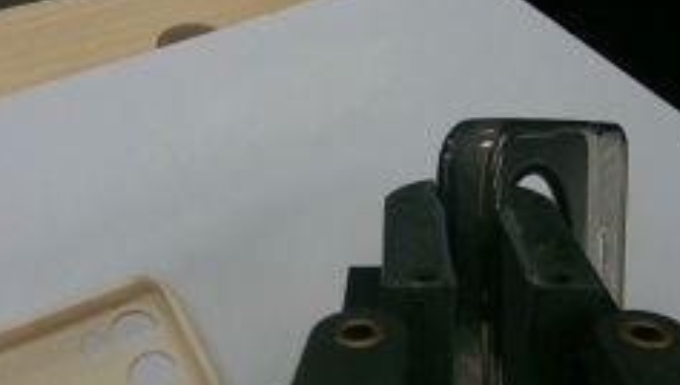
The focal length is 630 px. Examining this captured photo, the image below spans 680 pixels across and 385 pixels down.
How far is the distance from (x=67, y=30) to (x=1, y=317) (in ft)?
0.722

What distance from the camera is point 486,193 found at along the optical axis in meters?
0.103

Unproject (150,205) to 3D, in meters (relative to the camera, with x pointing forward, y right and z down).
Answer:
(0.313, -0.090, 0.006)

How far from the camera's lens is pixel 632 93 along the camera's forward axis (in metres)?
0.439

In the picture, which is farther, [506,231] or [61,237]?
[61,237]

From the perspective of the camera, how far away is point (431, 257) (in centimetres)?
8.4

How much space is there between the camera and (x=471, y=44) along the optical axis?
44.7cm

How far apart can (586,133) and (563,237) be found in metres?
0.027

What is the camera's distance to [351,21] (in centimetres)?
44.0

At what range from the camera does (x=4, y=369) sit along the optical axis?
25.0 centimetres

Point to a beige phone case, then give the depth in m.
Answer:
(76,377), 0.253 m

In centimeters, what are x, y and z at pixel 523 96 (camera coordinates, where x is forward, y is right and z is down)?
(41.7, 12.7, -6.6)

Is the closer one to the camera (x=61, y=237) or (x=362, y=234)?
(x=61, y=237)

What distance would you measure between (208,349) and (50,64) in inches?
8.80

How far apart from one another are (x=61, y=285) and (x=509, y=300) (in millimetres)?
240

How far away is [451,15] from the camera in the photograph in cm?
46.6

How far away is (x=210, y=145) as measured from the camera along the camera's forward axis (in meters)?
0.346

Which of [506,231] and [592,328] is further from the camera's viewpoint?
[506,231]
